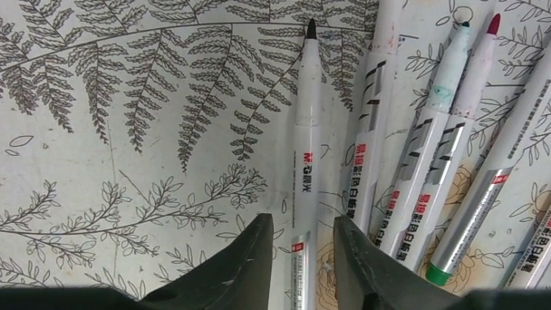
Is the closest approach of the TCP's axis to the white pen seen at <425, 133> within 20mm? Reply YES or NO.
NO
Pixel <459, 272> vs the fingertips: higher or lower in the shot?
Lower
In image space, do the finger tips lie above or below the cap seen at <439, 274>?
Above
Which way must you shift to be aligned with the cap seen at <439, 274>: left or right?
Right
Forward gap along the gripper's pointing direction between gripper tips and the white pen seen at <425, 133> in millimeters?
22mm
